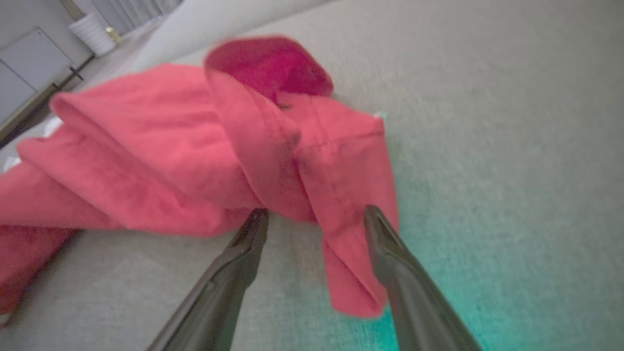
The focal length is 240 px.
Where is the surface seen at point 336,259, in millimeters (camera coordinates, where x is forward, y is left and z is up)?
(103, -10, -28)

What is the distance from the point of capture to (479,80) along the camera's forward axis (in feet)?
0.47

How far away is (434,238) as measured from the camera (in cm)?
10.4

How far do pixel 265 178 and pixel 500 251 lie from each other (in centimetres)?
9.9

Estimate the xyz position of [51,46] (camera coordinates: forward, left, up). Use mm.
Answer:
(1938, 2282, 1302)

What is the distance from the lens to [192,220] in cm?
12.3

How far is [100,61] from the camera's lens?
97.87 inches

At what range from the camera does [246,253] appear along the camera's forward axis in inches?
3.33

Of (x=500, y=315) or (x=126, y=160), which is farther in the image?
(x=126, y=160)

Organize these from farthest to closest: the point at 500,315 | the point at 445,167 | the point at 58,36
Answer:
1. the point at 58,36
2. the point at 445,167
3. the point at 500,315

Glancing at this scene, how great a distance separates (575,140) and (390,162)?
86mm

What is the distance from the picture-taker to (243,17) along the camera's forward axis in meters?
0.49

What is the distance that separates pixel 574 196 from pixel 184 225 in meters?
0.18

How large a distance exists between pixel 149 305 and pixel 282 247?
79 millimetres

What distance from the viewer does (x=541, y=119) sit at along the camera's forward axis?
0.12m

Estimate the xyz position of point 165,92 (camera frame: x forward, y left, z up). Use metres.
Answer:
(0.141, 0.087, 0.061)

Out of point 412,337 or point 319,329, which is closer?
point 412,337

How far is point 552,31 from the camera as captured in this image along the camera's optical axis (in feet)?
0.50

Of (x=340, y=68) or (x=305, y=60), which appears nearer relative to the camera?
(x=305, y=60)

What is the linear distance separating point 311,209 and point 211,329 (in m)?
0.06

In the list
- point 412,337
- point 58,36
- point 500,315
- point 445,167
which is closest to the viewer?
point 412,337

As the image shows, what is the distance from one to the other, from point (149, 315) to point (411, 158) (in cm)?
16.1

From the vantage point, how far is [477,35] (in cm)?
16.8
